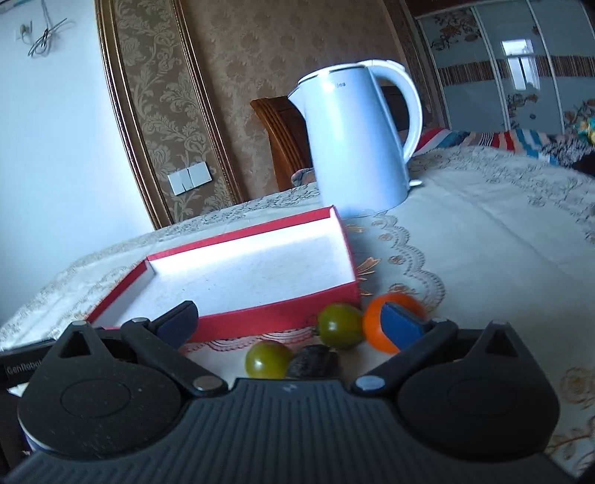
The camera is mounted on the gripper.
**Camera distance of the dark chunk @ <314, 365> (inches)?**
About 5.6 in.

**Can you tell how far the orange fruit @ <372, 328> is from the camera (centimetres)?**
About 16.5 cm.

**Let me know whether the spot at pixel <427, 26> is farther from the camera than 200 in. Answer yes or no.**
No.

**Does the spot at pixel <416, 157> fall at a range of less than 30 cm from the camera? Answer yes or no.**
No.

